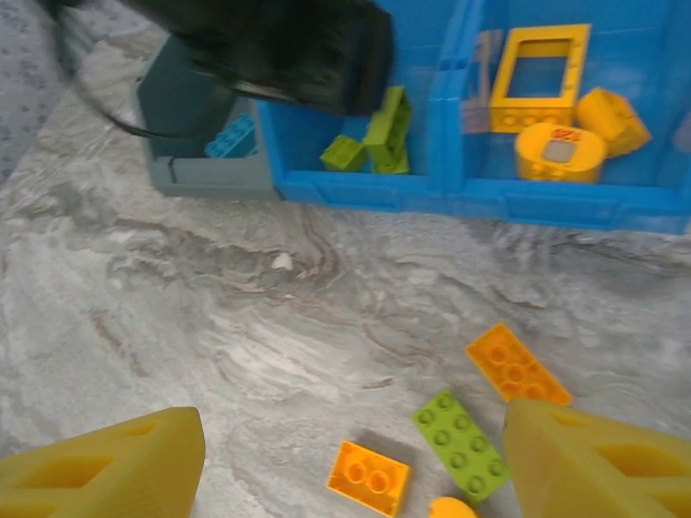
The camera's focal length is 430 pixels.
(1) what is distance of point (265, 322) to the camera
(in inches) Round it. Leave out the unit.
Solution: 15
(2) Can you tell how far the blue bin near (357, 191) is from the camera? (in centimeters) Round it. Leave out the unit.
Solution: 35
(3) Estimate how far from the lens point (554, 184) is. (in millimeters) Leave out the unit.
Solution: 288
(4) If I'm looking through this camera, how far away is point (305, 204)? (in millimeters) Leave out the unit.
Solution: 429
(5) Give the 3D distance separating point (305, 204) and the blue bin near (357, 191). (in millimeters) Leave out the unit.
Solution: 91
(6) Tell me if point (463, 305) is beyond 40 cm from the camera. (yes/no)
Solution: no
